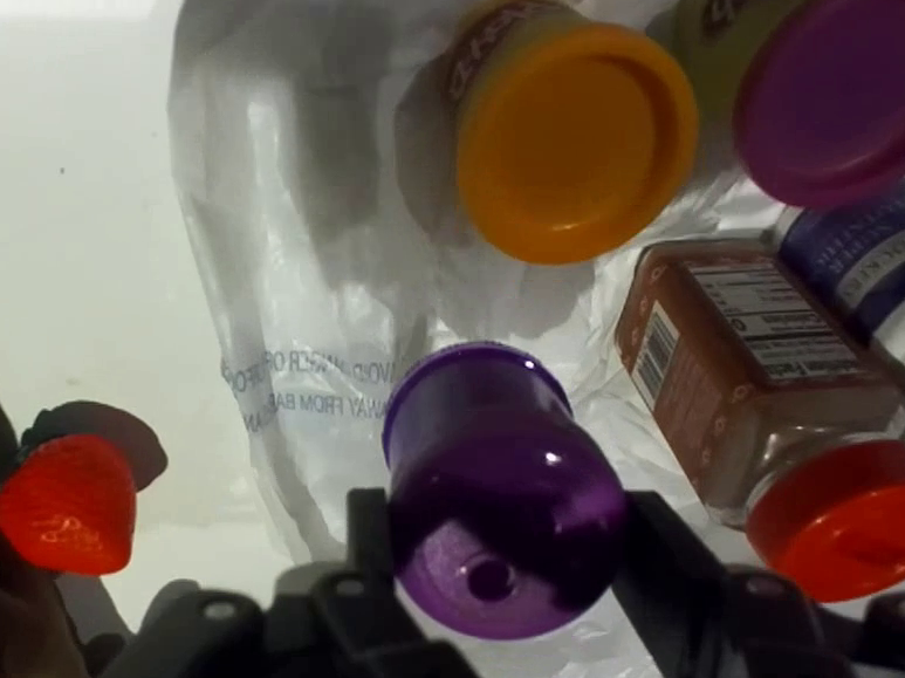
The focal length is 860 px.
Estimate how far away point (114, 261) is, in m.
0.247
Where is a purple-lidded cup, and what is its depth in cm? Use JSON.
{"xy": [863, 98], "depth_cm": 18.2}
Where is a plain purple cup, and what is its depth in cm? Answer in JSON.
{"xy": [493, 451], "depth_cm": 15.4}
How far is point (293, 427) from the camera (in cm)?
22.8
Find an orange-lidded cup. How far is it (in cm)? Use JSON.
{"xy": [578, 145], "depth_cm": 18.0}
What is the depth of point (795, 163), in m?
0.190
